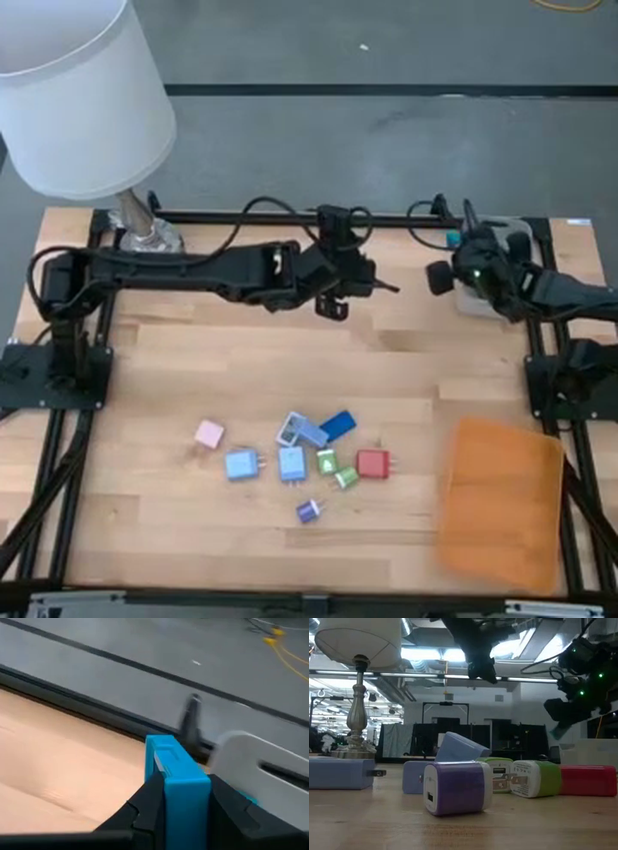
Of the two, the white tray at (298, 783) and the bright blue charger block at (177, 794), which one is farther back? Reply in plain English.
Out of the white tray at (298, 783) and the bright blue charger block at (177, 794), the one further from the camera is the white tray.

The point at (221, 836) — depth (meters)? Reply in plain English.
The point at (221, 836) sits 0.073 metres from the camera.

From the camera's point of view, which is nearer: the point at (210, 827) or the point at (233, 638)? Reply in plain English.
For the point at (210, 827) versus the point at (233, 638), closer to the camera is the point at (210, 827).

Tell which is farther away: the point at (93, 631) or the point at (1, 684). Reply in plain English.
When the point at (93, 631) and the point at (1, 684) are compared by camera distance, the farther is the point at (93, 631).

From where this photo was taken, how far away is the point at (49, 780) (meters)? Reply in plain English.
From where the picture was taken, the point at (49, 780) is about 0.232 metres away.

I want to know how far the point at (56, 778) is from the camera. Give it in meters. Reply in plain English.
The distance between the lens and the point at (56, 778) is 0.234 metres.

Find the real distance, not the image one, between the white tray at (298, 783) and the point at (93, 631). Give it in meters. Reply in plain English.
The direct distance between the white tray at (298, 783) and the point at (93, 631) works out to 2.037 metres.

Estimate, in the real 3D scene, the distance from the point at (233, 638) to the bright blue charger block at (177, 794). Give it in meters. Reply in plain English.
The distance separating the point at (233, 638) and the bright blue charger block at (177, 794) is roughly 2.508 metres.

